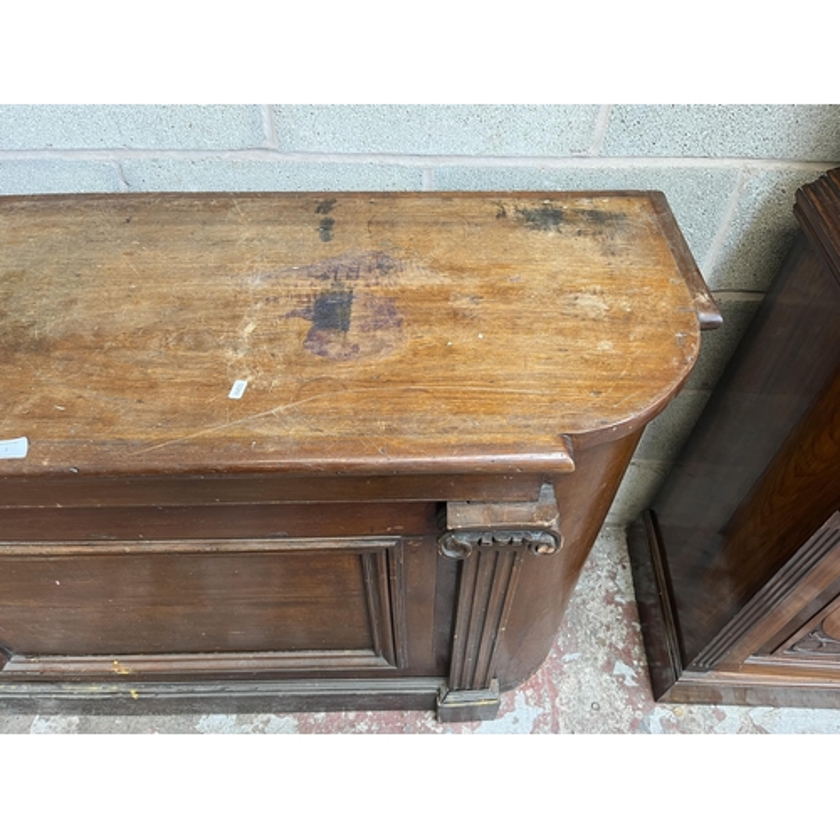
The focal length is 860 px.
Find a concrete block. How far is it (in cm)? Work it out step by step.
Location: (439, 128)
Edges: (278, 128), (593, 128)
Apparent size = 593 - 278 = 315 px
True size ~ 44.2 cm
Distance = focal length * true size / apparent size = 860 * 44.2 / 315 = 120.7 cm
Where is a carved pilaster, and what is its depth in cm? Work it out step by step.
Location: (489, 592)
Edges: (457, 719), (509, 504)
Apparent size = sqrt((509 - 457)**2 + (719 - 504)**2) = 221 px
True size ~ 29.5 cm
Distance = focal length * true size / apparent size = 860 * 29.5 / 221 = 114.8 cm
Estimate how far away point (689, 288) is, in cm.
107.3
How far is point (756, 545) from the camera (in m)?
1.293
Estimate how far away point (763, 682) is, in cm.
149.1
